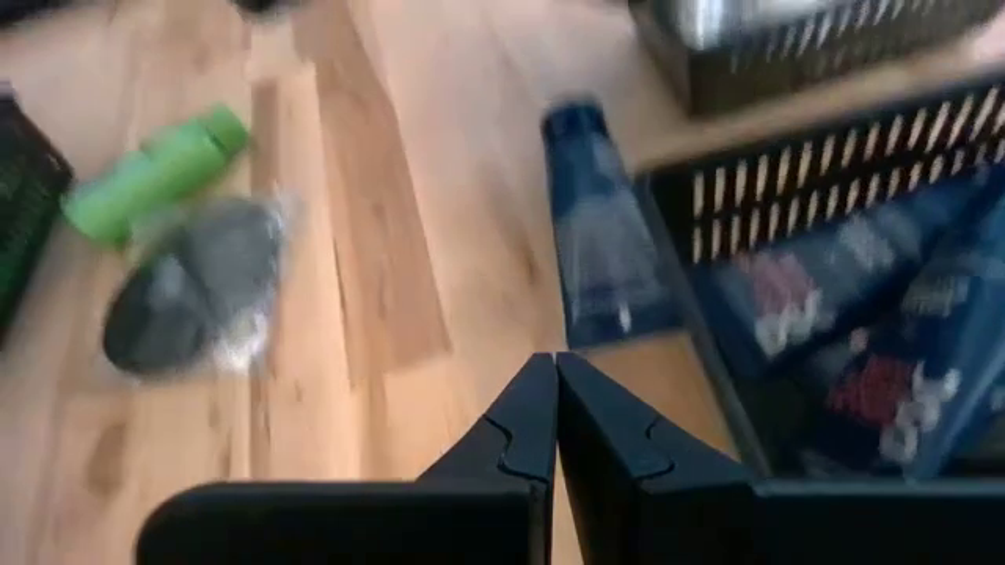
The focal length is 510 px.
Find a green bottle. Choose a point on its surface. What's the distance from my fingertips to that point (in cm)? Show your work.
Where the fingertips would meet: pixel (562, 370), depth ~ 10.9 cm
Green bottle: pixel (182, 157), depth ~ 27.0 cm
Ahead = object depth - fingertip depth = 27.0 - 10.9 = 16.1 cm
Right of the fingertips ~ -18.6 cm
Down from the fingertips ~ -8.5 cm
Total distance = sqrt(ahead**2 + right**2 + down**2) = sqrt(16.1**2 + (-18.6)**2 + (-8.5)**2) = 26.0 cm
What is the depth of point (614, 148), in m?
0.212
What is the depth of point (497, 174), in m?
0.243
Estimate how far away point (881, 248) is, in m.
0.165
